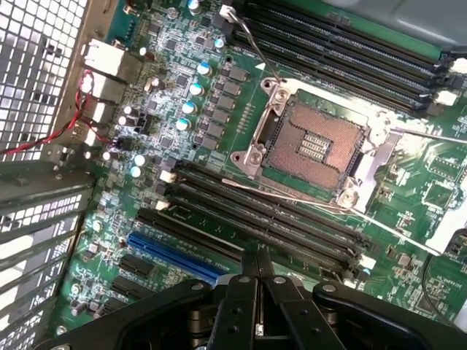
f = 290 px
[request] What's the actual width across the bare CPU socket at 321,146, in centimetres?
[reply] Roughly 6cm.
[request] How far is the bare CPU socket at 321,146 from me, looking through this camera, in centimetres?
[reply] Maybe 20cm.
